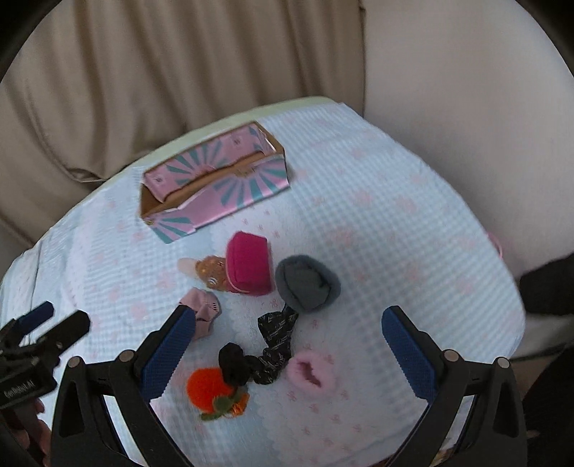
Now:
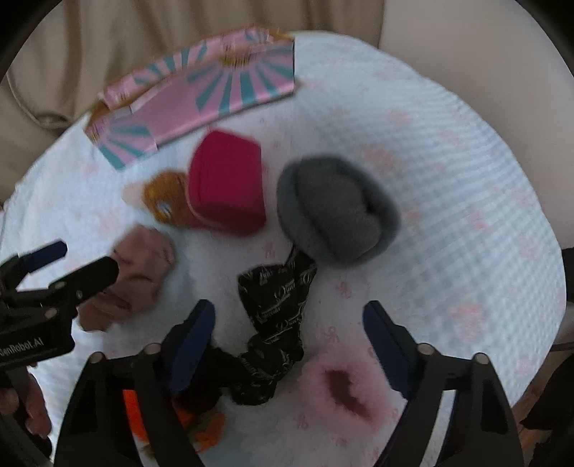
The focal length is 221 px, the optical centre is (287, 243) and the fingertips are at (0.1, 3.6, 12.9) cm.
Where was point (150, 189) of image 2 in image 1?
[202, 267]
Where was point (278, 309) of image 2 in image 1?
[277, 333]
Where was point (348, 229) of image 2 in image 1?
[309, 295]
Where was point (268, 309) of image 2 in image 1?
[272, 333]
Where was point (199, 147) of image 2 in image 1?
[230, 243]
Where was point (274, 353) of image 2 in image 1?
[275, 354]
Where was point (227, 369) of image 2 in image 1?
[252, 365]
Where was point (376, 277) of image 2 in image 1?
[334, 316]
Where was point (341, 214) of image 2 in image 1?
[306, 289]
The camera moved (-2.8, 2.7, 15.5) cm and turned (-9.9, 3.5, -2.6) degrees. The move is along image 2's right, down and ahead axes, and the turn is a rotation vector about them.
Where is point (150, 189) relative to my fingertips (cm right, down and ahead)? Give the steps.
Match in image 1: (202, 267)
Lens distortion: too large to triangulate
Depth by eye ≈ 17.5 cm
Right of the camera ≈ -13.0 cm
Down from the camera ≈ -5.2 cm
From the fingertips = (right, down, depth) - fingertips = (-13.0, -5.2, 17.5) - (0.1, 3.6, 12.9) = (-13.1, -8.8, 4.6) cm
Would the fingertips close on that exact spot? no
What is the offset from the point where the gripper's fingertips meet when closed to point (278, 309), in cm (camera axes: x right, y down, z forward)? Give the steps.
Match in image 1: (277, 333)
Lens distortion: too large to triangulate
Depth by eye ≈ 13.4 cm
Right of the camera = (x - centre x) * depth / focal length = (278 - 287) * 13.4 / 221 = -0.5 cm
Down from the camera = (y - centre y) * depth / focal length = (309 - 243) * 13.4 / 221 = 4.0 cm
From the fingertips = (right, down, depth) - fingertips = (-0.5, 4.0, 13.4) - (0.1, 3.6, 12.9) = (-0.6, 0.4, 0.5) cm
Would the fingertips close on that exact spot? yes
